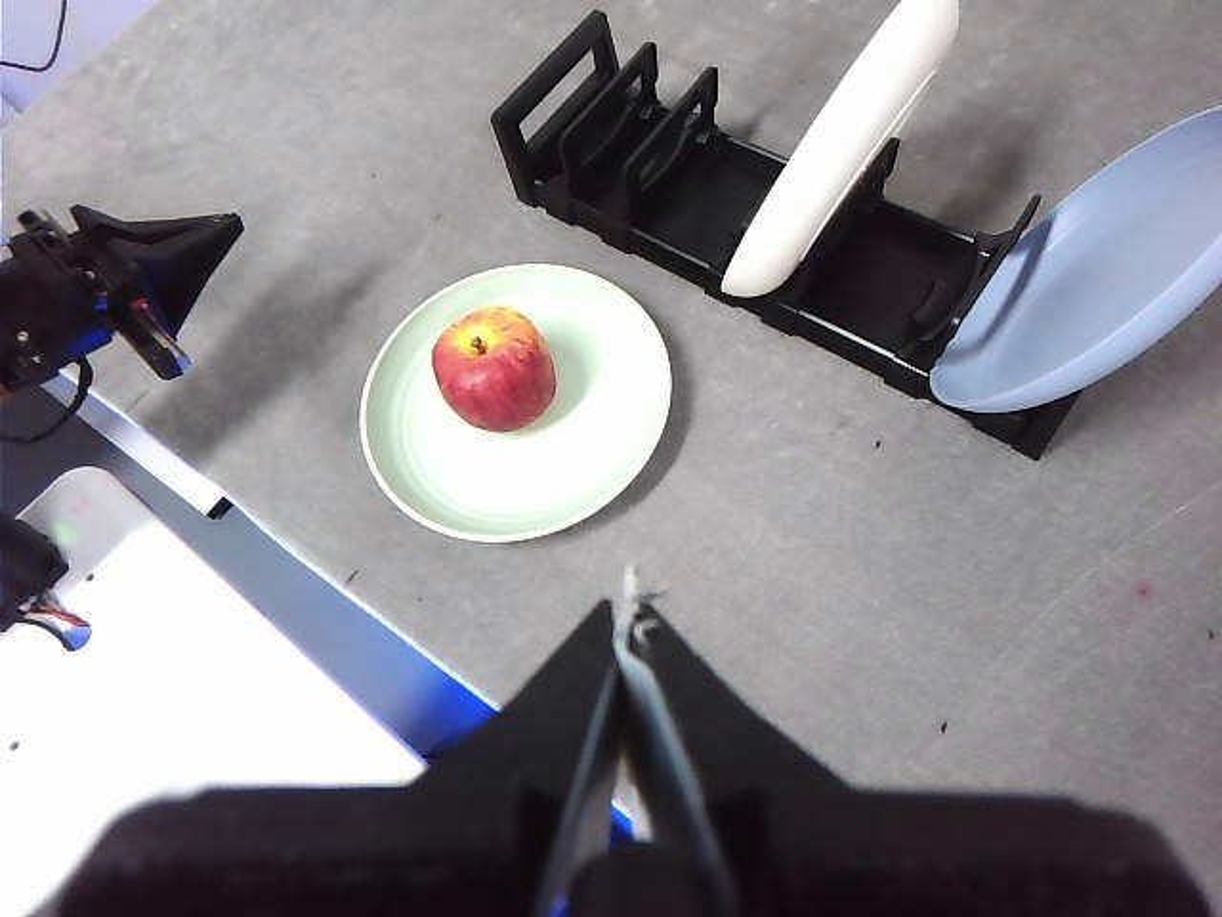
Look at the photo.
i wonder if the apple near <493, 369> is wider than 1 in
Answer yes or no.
Yes
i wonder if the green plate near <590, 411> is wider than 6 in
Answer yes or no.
Yes
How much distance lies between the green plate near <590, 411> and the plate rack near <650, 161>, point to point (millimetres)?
175 mm
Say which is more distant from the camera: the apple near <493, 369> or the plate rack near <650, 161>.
The plate rack
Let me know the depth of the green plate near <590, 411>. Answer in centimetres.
55.0 cm
